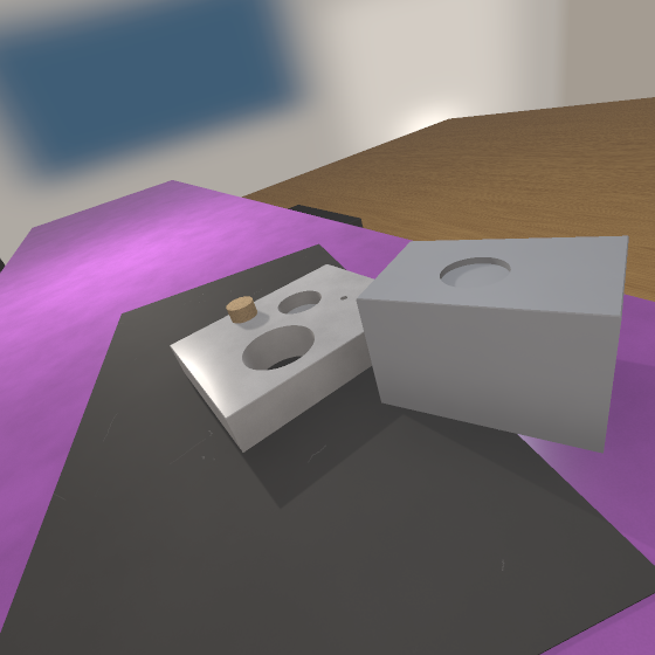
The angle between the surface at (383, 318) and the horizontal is 90°.
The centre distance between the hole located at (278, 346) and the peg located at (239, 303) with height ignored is 7.0 centimeters.
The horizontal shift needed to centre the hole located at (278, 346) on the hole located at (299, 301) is 6.4 centimeters.
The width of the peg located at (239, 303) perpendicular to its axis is 2.3 centimeters.
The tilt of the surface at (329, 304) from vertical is 90°.
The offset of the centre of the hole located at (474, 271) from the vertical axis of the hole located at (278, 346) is 13.4 centimeters.
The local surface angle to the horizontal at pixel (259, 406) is 89°.
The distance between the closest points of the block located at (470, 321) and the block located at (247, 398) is 0.6 centimeters.
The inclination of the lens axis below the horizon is 30°.
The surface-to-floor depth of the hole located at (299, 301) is 1.3 centimeters.
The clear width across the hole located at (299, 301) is 3.8 centimeters.
